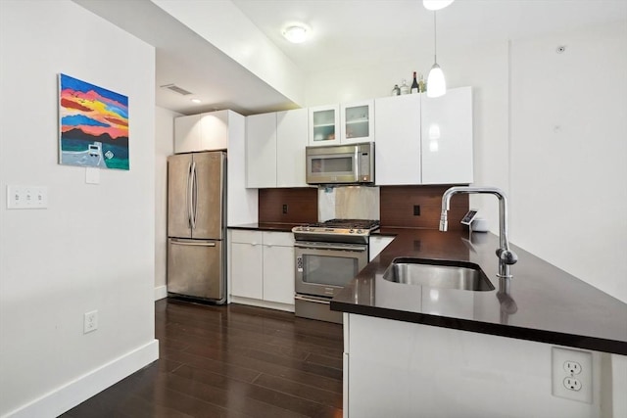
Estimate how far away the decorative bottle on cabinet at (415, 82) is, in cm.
313.7
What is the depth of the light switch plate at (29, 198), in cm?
155.8
